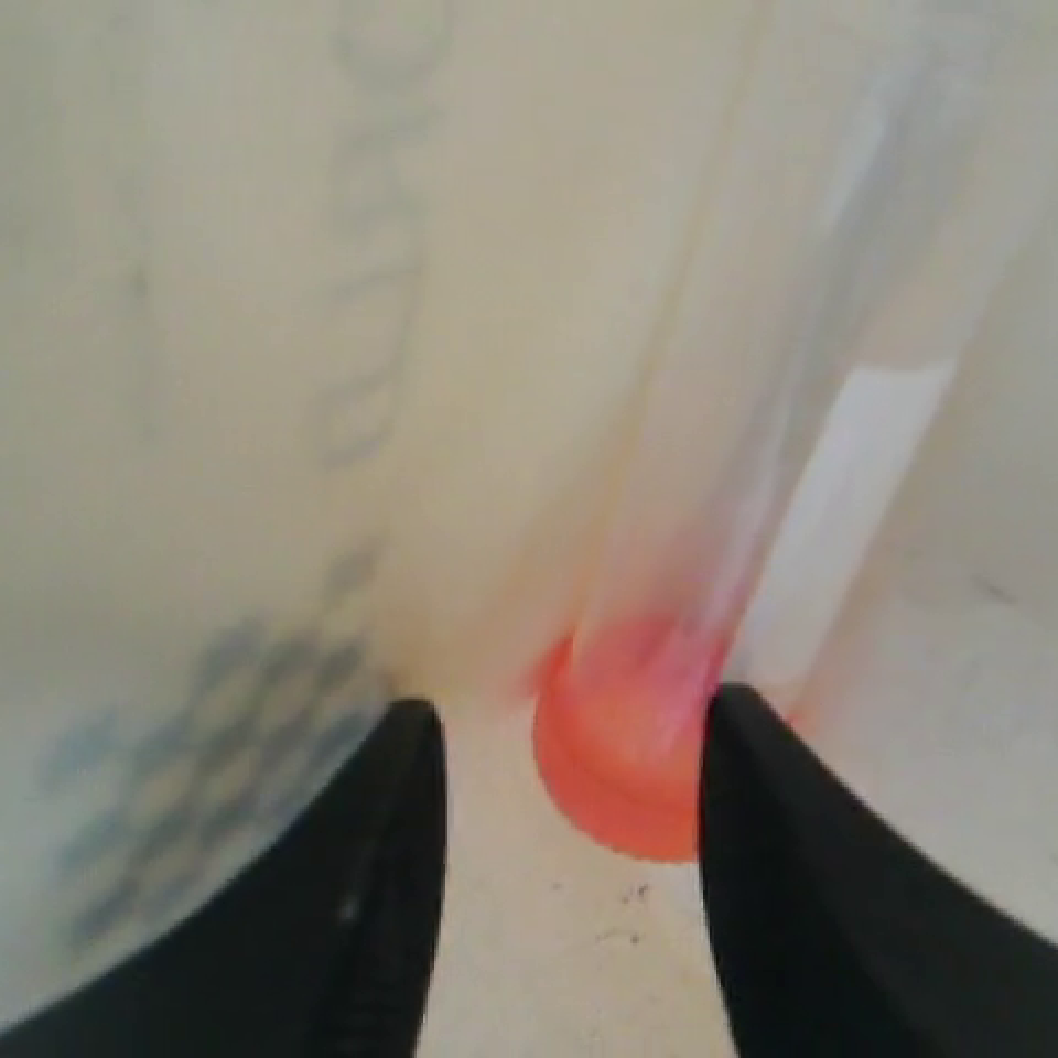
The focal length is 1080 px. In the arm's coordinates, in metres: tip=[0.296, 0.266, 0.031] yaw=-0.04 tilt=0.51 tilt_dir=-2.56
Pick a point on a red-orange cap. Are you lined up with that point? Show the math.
Red-orange cap: pixel (631, 772)
Spot straight below the gripper: (659, 606)
Offset right in the picture ≈ 0.002 m
Offset up in the picture ≈ -0.023 m
Picture right, in the arm's axes = (cos(yaw), sin(yaw)) = (cos(-0.04), sin(-0.04)) = (0.999, -0.040)
Picture up, in the arm's axes = (-sin(yaw), cos(yaw)) = (0.040, 0.999)
Move = offset right * picture right + offset up * picture up = 0.002 * (0.999, -0.040) + (-0.023) * (0.040, 0.999) = (0.001, -0.023) m
Goal = tip + move = (0.296, 0.266) + (0.001, -0.023) = (0.297, 0.243) m
Distance to move = sqrt(0.001^2 + (-0.023)^2) = 0.023 m
Lined up (within 0.02 m)? 0.023 >= 0.02, so no
